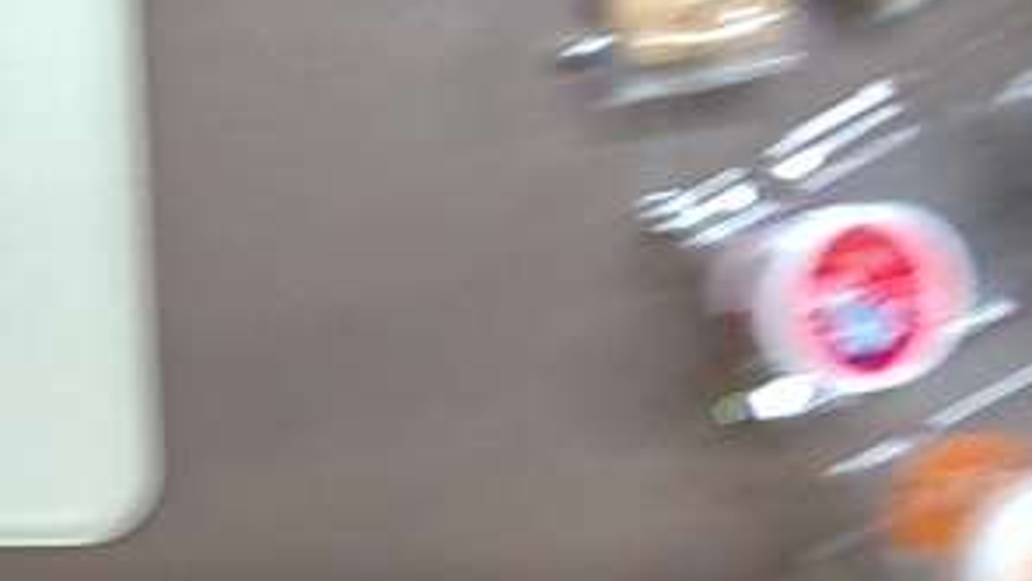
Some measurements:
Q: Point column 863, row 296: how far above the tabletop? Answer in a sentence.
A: Its height is 0.171 meters.
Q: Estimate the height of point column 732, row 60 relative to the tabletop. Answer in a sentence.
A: Its height is 0.055 meters.
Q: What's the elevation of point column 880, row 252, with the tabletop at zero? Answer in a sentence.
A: It's 0.171 meters up.
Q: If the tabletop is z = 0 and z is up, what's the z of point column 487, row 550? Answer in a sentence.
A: Its height is 0.000 meters.
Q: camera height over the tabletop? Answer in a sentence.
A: The camera is at 0.556 meters.
